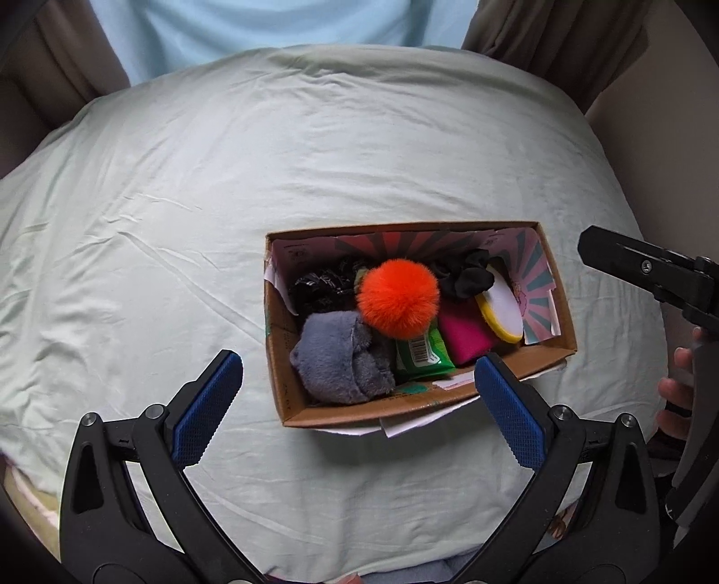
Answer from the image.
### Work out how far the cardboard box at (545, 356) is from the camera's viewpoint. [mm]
It's roughly 251 millimetres from the lens.

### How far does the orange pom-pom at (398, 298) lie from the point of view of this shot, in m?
Somewhere near 0.234 metres.

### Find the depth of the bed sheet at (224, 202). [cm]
36.5 centimetres, roughly.

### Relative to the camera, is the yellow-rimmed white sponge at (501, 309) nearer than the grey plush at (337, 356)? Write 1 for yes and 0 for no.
0

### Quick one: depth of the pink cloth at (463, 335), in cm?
Maybe 29.3 centimetres.

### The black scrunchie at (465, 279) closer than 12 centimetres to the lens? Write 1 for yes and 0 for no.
0

